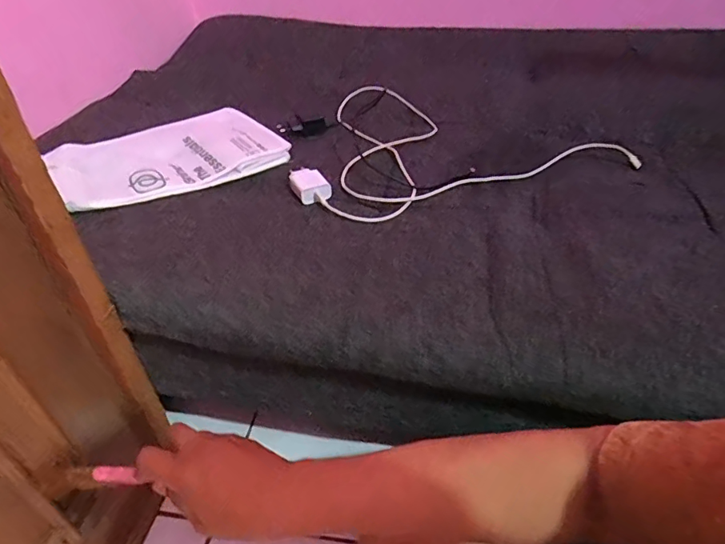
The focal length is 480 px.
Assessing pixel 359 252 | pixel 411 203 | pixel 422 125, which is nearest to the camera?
pixel 359 252

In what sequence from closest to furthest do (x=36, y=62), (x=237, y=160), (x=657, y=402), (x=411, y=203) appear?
(x=657, y=402) → (x=411, y=203) → (x=237, y=160) → (x=36, y=62)

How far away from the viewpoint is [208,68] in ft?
3.491

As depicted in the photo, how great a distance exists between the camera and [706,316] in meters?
0.465

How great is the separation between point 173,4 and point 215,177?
98.4cm

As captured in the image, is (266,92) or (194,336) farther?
(266,92)

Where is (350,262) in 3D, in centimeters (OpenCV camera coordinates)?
(-1.4, -1.1, 53.0)

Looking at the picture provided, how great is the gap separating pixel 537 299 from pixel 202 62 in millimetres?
927

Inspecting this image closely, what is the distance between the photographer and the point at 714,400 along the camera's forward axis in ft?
1.372

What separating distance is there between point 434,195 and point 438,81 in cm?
48.9

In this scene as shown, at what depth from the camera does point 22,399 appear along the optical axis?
0.420 metres

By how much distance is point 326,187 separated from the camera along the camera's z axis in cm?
64.3

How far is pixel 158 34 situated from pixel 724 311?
61.40 inches

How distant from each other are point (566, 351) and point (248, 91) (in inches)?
34.79

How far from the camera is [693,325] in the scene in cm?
45.9

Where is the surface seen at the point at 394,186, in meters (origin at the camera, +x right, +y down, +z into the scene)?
(0.044, -0.119, 0.669)

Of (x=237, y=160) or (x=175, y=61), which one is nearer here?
(x=237, y=160)

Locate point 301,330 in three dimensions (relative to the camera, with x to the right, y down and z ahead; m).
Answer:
(-0.060, 0.057, 0.474)

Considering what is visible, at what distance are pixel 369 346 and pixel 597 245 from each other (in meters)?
0.295

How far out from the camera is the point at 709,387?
423 millimetres

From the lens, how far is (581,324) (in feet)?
1.501

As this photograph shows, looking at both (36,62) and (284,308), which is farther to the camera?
(36,62)

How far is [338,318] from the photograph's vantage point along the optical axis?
1.564ft
